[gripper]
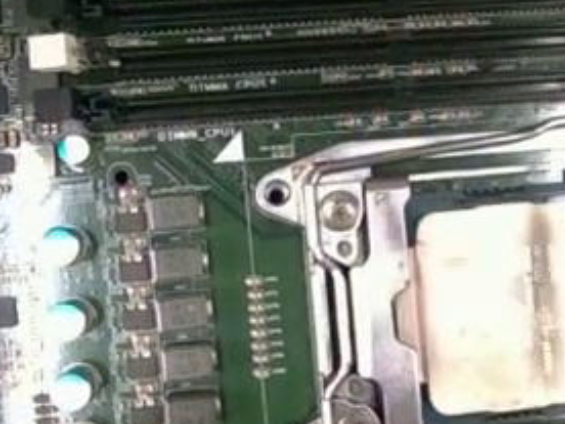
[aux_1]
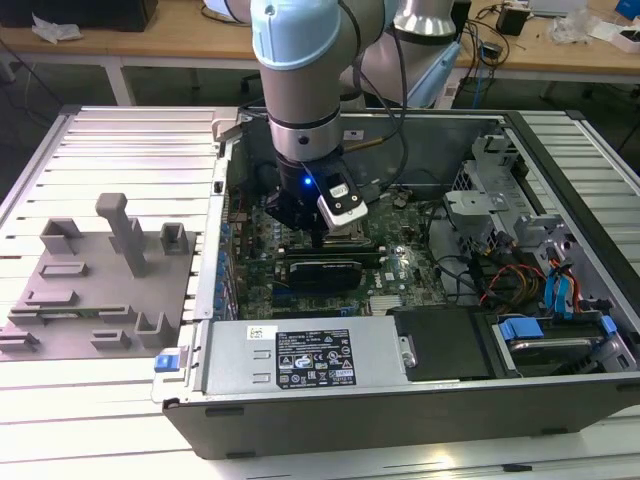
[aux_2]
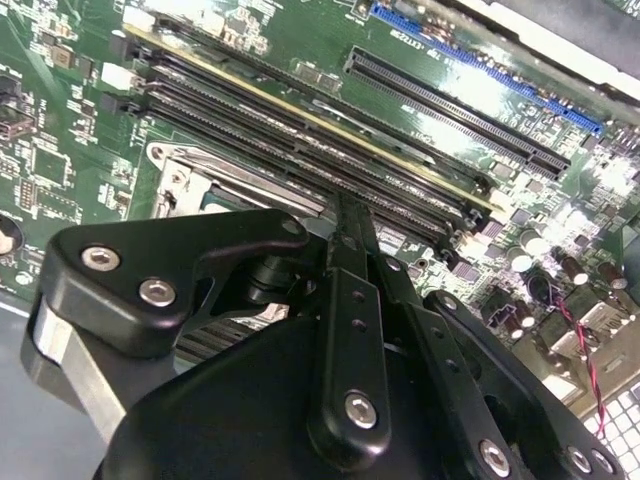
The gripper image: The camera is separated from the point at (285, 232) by 0.178 m.
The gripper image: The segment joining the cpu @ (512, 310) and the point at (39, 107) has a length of 0.105 m.
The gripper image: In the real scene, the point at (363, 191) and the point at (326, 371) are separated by 0.039 m, point to point.
